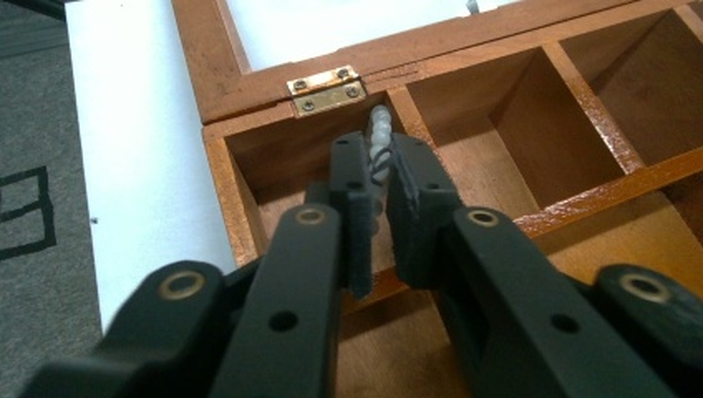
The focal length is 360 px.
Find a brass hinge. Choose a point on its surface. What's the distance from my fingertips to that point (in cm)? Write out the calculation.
Where the fingertips would meet: at (367, 183), depth ~ 10.8 cm
Brass hinge: at (330, 88), depth ~ 12.3 cm
Ahead = object depth - fingertip depth = 12.3 - 10.8 = 1.5 cm
Right of the fingertips ~ -1.2 cm
Down from the fingertips ~ -3.3 cm
Total distance = sqrt(ahead**2 + right**2 + down**2) = sqrt(1.5**2 + (-1.2)**2 + (-3.3)**2) = 3.8 cm
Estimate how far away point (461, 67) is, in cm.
12.8
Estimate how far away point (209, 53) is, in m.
0.134
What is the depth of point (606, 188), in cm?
11.4
